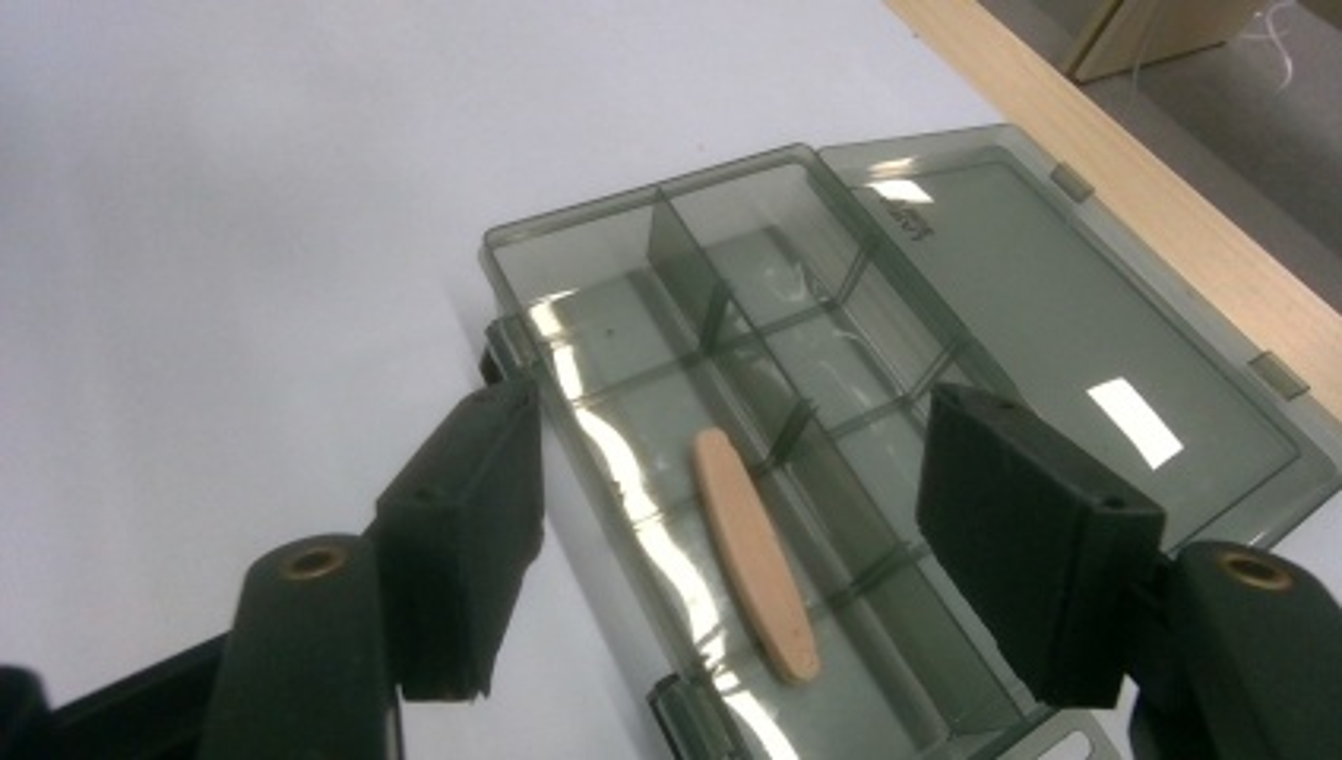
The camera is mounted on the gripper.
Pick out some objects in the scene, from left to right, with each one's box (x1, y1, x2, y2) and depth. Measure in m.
- transparent plastic compartment box: [481, 127, 1342, 757]; 0.271 m
- wooden stick: [693, 428, 820, 684]; 0.208 m

